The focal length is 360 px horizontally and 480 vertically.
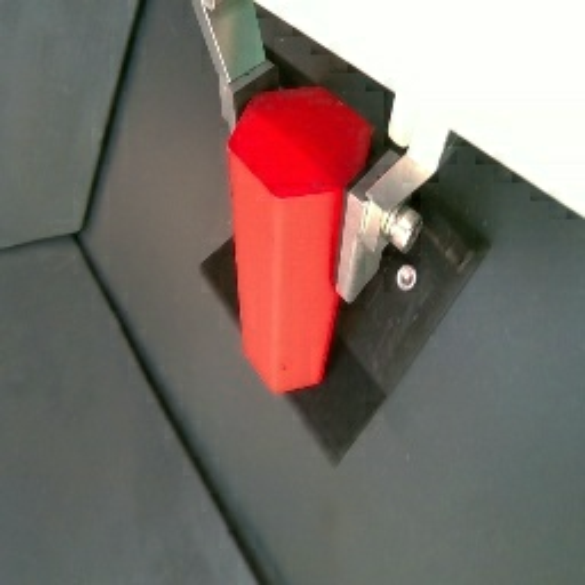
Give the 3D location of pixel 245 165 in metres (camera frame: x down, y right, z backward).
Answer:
(-0.030, -0.013, -0.114)

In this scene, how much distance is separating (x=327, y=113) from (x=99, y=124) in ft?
0.887

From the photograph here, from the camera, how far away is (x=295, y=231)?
0.118 meters

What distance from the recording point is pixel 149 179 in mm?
300

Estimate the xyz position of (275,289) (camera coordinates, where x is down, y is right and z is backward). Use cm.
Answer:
(-0.1, -0.4, -13.4)

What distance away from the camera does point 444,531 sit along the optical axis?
0.619 ft

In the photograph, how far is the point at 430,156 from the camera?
92 mm

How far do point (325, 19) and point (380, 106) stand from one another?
0.386 feet

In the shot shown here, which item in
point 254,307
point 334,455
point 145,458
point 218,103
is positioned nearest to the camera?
point 254,307

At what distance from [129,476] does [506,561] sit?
0.256 metres

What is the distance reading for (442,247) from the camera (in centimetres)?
11.5

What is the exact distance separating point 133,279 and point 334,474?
0.715 feet

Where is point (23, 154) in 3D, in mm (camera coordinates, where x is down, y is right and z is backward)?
(-95, -239, -323)

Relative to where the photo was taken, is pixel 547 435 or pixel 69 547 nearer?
pixel 547 435

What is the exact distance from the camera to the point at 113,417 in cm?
29.8

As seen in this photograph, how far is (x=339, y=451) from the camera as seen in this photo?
0.181 metres

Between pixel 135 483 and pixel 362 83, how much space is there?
0.268 metres

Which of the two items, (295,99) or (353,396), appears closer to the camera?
(295,99)

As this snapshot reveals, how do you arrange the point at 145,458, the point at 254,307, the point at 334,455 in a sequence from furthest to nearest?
the point at 145,458 → the point at 334,455 → the point at 254,307

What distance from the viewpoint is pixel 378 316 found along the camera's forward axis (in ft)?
0.634

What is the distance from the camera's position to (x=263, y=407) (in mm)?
250

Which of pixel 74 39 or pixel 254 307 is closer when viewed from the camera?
pixel 254 307

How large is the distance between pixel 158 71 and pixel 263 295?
214mm
